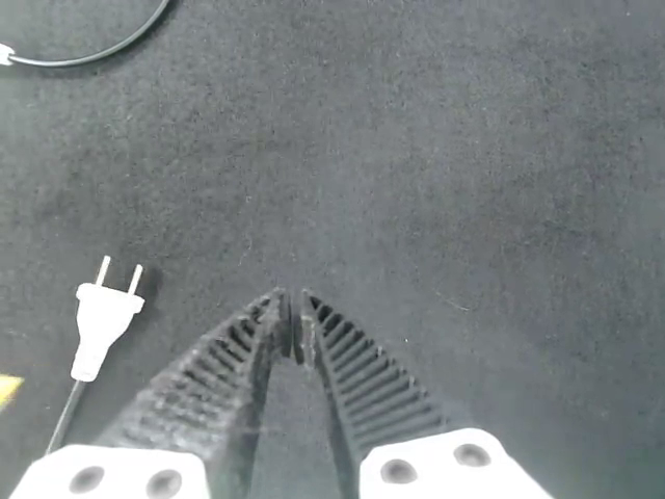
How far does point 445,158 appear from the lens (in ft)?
0.664

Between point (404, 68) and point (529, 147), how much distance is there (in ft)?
0.207

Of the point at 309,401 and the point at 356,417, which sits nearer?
the point at 356,417

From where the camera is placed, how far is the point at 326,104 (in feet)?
0.668

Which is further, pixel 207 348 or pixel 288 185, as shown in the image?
pixel 288 185

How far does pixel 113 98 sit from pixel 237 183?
6.5cm

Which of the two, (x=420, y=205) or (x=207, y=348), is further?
(x=420, y=205)

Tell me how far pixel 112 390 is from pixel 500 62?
21.5 centimetres

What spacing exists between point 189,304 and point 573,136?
0.178 meters

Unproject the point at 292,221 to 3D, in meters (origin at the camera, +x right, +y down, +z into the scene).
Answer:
(-0.015, -0.009, 0.201)

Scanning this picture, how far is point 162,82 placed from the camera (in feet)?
0.670

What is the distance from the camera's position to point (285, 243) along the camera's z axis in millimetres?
201

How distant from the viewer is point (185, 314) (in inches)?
7.84

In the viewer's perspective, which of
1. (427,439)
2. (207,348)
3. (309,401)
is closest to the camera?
(427,439)

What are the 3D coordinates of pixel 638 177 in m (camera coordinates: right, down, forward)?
(0.133, -0.028, 0.202)

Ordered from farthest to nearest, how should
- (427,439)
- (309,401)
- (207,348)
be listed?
(309,401)
(207,348)
(427,439)

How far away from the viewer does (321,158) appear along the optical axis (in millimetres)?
202

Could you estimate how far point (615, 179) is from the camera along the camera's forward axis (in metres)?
0.202

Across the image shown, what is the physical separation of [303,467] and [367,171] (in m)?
0.126

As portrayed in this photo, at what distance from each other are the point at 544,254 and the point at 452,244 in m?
0.039

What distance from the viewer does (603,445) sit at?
19.6 centimetres

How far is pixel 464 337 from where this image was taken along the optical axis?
19.9 centimetres

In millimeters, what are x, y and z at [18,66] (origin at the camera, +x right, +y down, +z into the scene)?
(-134, -76, 205)
